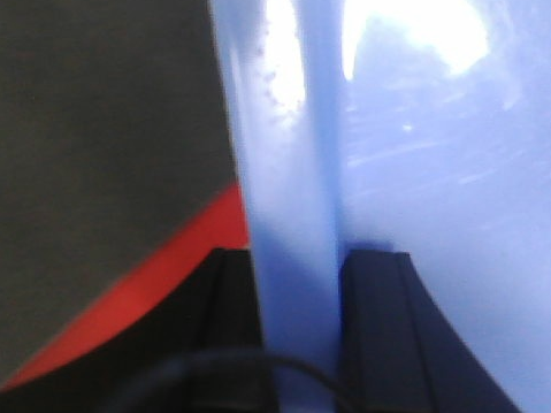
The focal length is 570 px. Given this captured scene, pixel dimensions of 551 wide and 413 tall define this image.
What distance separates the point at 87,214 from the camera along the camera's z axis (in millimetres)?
328

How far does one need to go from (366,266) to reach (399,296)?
12 mm

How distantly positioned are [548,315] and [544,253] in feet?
0.054

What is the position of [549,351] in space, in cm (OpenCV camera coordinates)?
(6.5, 3.4, 13.8)

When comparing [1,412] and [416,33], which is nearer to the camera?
[1,412]

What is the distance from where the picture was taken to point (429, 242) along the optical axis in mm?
126

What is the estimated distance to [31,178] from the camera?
324mm

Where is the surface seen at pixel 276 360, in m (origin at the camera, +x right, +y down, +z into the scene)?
(0.000, 0.025, 0.095)

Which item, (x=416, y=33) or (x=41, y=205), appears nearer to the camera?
(x=416, y=33)

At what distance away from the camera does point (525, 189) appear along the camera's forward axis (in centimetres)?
12.2

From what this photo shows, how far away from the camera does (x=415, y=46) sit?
113 millimetres

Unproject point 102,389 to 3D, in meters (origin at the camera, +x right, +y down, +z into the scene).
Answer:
(-0.020, 0.021, 0.069)

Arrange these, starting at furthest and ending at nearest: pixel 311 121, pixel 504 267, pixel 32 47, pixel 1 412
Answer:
pixel 32 47 > pixel 504 267 > pixel 311 121 > pixel 1 412

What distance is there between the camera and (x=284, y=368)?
9.7cm

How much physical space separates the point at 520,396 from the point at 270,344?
0.269ft

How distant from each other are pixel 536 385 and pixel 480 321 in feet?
0.078

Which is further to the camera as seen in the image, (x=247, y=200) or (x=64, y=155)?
(x=64, y=155)

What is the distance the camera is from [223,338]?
8.7 centimetres

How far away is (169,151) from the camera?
1.093 ft

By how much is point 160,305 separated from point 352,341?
0.030 metres

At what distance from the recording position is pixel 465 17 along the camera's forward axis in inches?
4.36

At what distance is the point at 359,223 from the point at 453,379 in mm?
51

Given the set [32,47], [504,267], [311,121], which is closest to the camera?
[311,121]
